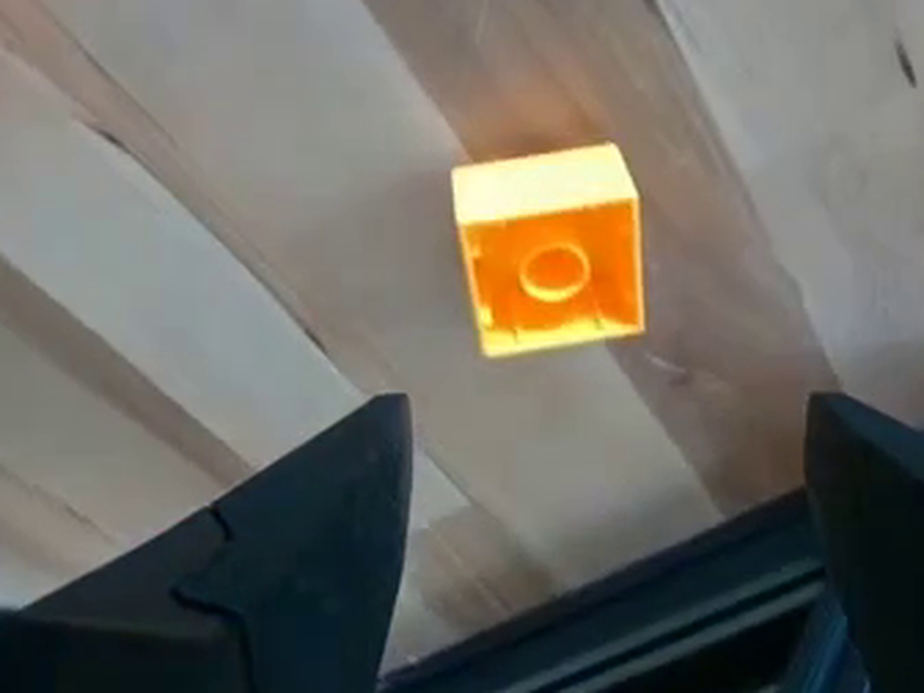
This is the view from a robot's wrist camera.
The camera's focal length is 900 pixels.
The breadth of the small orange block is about 0.03 m.
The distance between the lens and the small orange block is 0.16 m.
